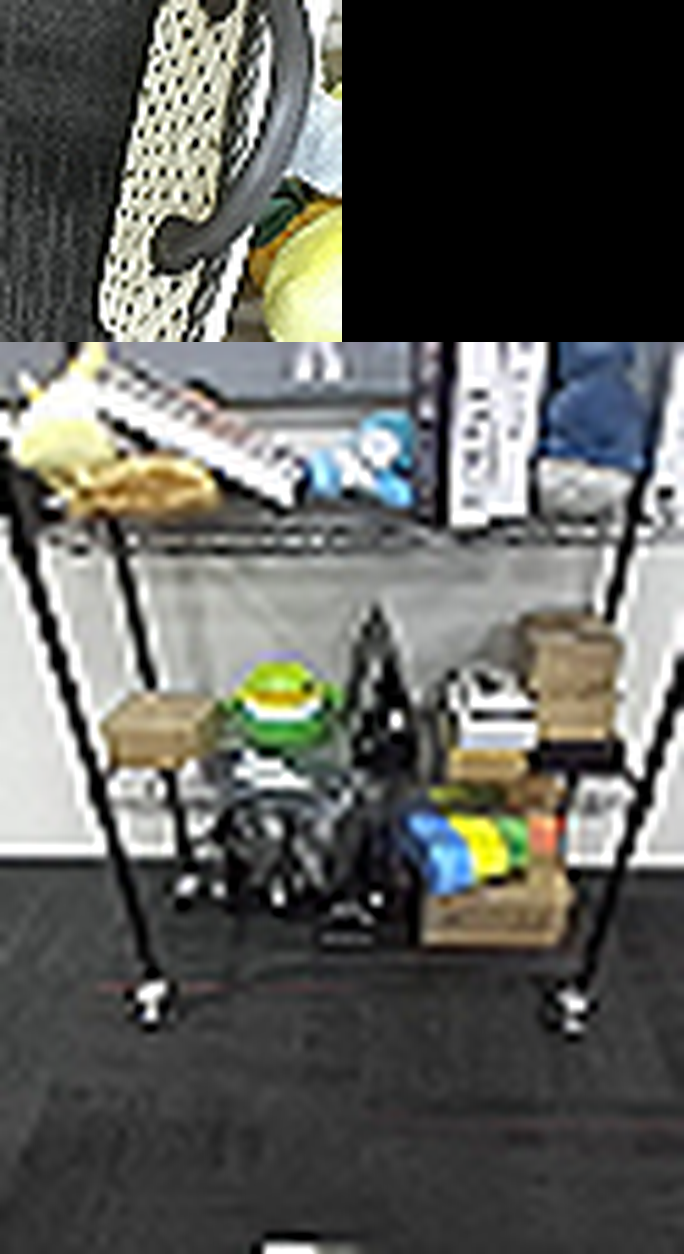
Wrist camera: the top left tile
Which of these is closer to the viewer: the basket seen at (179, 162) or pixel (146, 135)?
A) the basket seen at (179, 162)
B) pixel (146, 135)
A)
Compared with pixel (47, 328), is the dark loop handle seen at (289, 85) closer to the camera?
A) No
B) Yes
B)
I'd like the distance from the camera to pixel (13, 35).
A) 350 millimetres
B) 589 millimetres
A)
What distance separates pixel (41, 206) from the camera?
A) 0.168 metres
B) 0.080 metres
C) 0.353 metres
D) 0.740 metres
C)
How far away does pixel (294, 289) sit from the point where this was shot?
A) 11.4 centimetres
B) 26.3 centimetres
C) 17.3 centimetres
B)
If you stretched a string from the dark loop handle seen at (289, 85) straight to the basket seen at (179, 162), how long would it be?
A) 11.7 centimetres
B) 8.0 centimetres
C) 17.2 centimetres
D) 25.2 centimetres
A)
